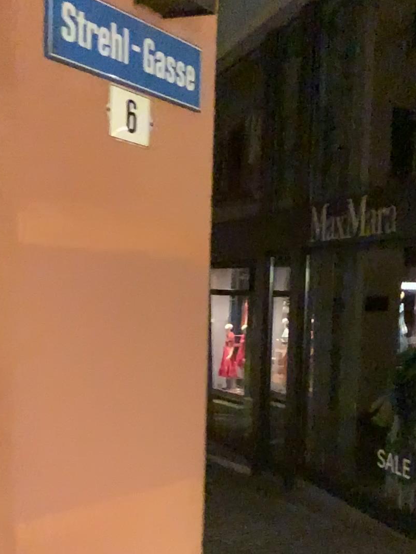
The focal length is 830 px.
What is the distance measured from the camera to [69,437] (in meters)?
2.41

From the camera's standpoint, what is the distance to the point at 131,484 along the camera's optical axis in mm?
2666

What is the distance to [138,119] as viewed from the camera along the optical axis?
266cm

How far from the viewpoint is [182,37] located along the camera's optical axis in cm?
278

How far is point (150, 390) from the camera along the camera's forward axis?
2761mm

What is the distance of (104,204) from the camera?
2.52 meters

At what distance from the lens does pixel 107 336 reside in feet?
8.41

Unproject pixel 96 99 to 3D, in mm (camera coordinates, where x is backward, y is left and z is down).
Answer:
(-2460, 321, -509)

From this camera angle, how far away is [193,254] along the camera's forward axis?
297 centimetres

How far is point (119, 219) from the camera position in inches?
102
